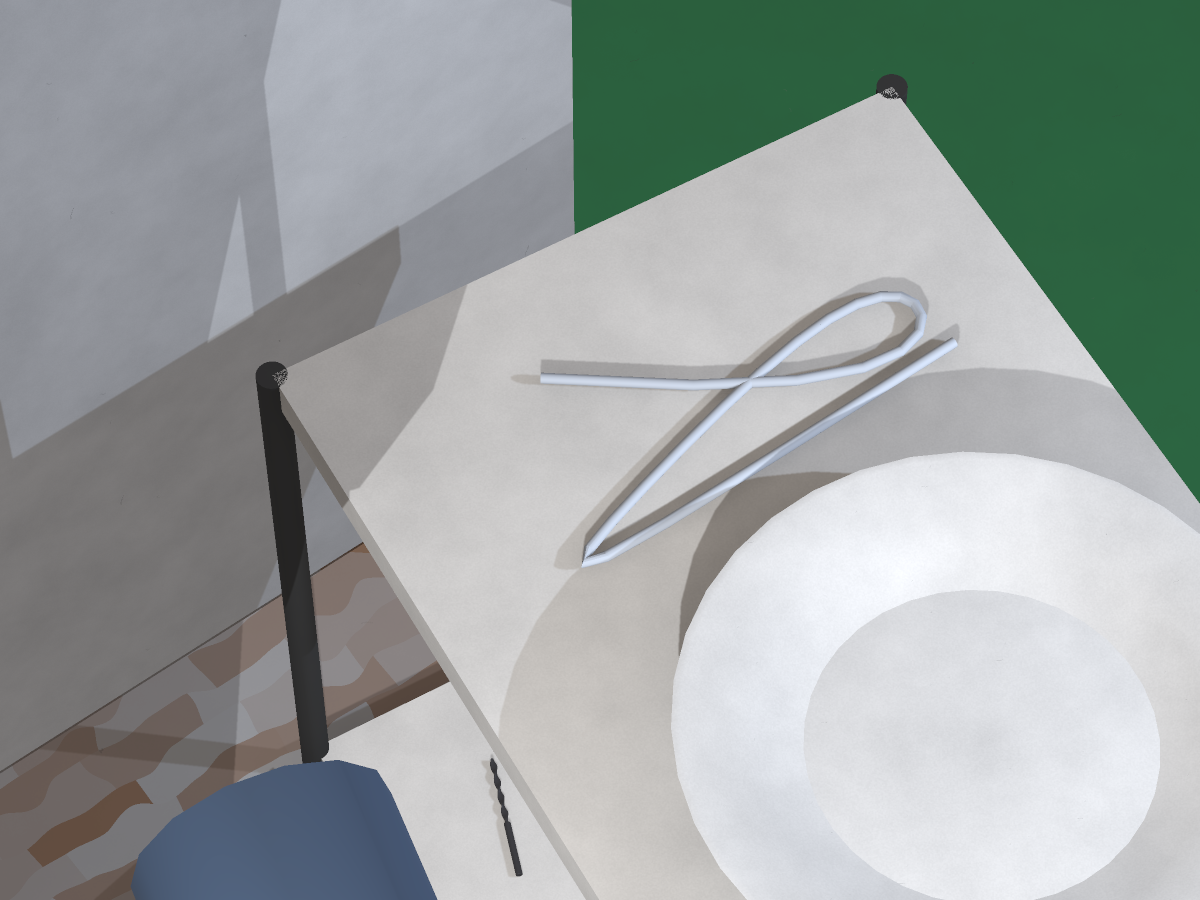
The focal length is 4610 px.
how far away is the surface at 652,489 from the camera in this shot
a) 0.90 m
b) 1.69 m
b)
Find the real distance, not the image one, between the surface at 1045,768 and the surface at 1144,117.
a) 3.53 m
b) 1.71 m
b)
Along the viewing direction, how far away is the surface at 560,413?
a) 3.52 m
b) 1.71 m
b)
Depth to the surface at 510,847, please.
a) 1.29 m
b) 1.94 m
b)
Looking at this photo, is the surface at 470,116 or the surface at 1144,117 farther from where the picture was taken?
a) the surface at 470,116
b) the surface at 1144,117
b)
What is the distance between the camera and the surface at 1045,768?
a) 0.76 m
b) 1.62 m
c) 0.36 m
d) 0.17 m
b)
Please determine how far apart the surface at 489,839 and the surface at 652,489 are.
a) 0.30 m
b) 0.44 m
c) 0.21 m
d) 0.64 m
a)
